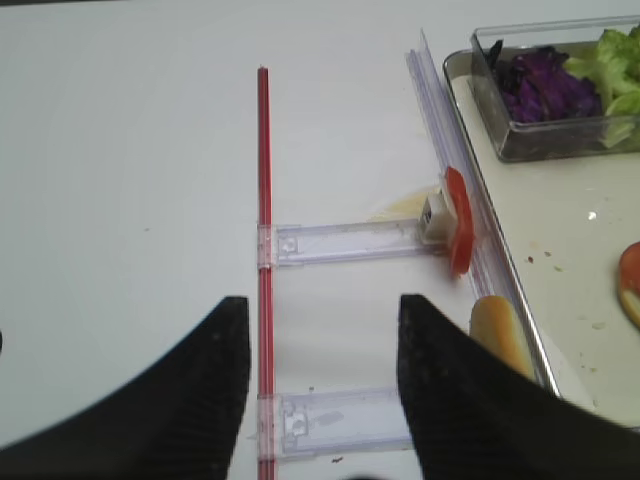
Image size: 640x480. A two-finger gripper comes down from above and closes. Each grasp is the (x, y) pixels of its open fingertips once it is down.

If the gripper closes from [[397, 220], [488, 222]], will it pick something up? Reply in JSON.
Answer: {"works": true}

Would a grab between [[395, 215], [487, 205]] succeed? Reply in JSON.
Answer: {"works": true}

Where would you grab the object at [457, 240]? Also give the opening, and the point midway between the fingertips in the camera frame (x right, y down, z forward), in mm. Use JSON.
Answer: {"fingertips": [[410, 223], [476, 224]], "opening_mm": 50, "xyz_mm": [95, 5, 382]}

